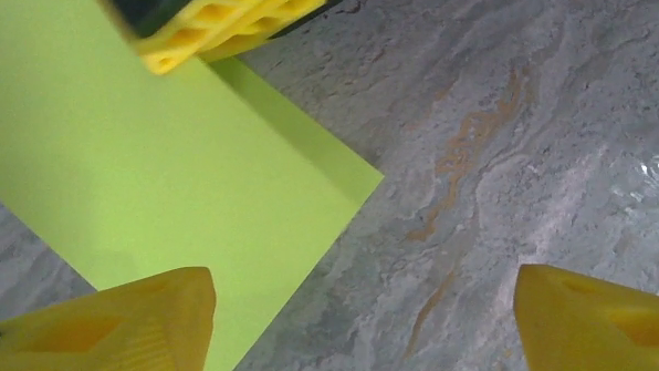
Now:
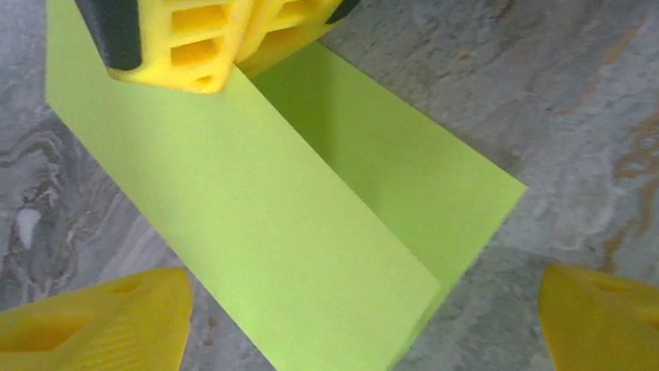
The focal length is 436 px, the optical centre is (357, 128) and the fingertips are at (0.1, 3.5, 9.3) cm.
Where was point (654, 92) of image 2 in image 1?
[460, 121]
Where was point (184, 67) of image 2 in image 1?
[168, 46]
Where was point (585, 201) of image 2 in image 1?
[419, 186]
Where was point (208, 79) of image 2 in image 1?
[166, 61]
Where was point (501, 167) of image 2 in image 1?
[368, 162]
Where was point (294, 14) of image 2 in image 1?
[257, 27]
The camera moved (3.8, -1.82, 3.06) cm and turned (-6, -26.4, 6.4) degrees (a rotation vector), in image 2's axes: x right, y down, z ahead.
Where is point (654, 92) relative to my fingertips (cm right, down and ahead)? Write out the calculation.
In image 1: (460, 121)
Lens distortion: small
Corrected for the turn = (460, 121) rotated by (6, 26.4, -6.4) degrees = (716, 38)
Parallax in x = 716 − 654 = 62 px
Pixels from centre = 716 − 357 = 359 px
Depth = (focal length × move right − pixels from centre × move ahead) / parallax = (436 × 3.8 − 359 × 3.06) / 62 = (1656.8 − 1098.54) / 62 = 558.26 / 62 = 9.0 cm
Right of the camera = (x − centre x) × depth / focal length = (654 − 357) × 9.0 / 436 = 6.1 cm
Down from the camera = (y − centre y) × depth / focal length = (92 − 128) × 9.0 / 436 = -0.7 cm
From the fingertips = (right, down, depth) − fingertips = (6.1, -0.7, 9.0) − (0.1, 3.5, 9.3) = (6.0, -4.2, -0.3) cm
Would closing now pinch that exact spot? no
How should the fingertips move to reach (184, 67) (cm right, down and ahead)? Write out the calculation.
In image 1: (168, 46)
Lens distortion: small
Corrected for the turn = (168, 46) rotated by (6, 26.4, -6.4) degrees = (368, 16)
Parallax in x = 368 − 184 = 184 px
Pixels from centre = 368 − 357 = 11 px
Depth = (focal length × move right − pixels from centre × move ahead) / parallax = (436 × 3.8 − 11 × 3.06) / 184 = (1656.8 − 33.66) / 184 = 1623.14 / 184 = 8.8 cm
Right of the camera = (x − centre x) × depth / focal length = (184 − 357) × 8.8 / 436 = -3.5 cm
Down from the camera = (y − centre y) × depth / focal length = (67 − 128) × 8.8 / 436 = -1.2 cm
From the fingertips = (right, down, depth) − fingertips = (-3.5, -1.2, 8.8) − (0.1, 3.5, 9.3) = (-3.6, -4.7, -0.5) cm
Would closing now pinch that exact spot? no
